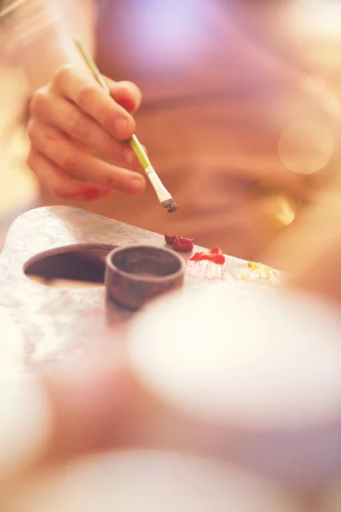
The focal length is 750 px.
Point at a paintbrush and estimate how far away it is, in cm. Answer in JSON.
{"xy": [133, 140], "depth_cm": 52.3}
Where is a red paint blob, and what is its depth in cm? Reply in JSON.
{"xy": [210, 256], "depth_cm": 47.7}
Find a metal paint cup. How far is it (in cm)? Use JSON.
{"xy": [141, 274], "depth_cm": 42.1}
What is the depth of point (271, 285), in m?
0.46
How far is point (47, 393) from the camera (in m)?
0.35
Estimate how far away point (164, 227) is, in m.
0.68
